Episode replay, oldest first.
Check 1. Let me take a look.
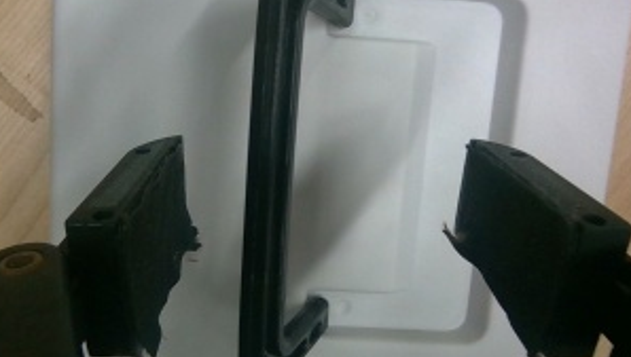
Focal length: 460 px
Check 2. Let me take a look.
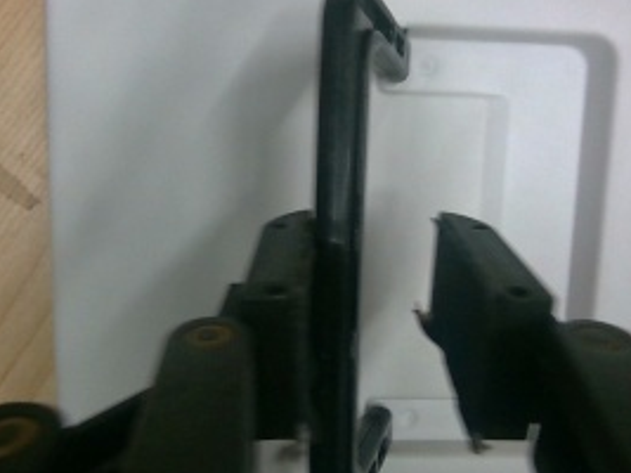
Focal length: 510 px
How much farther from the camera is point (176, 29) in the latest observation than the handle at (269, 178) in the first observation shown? 3.0 centimeters
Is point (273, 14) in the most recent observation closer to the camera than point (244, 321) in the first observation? no
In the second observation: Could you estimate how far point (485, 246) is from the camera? 8.8 centimeters
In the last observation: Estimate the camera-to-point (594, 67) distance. 13.1 centimeters
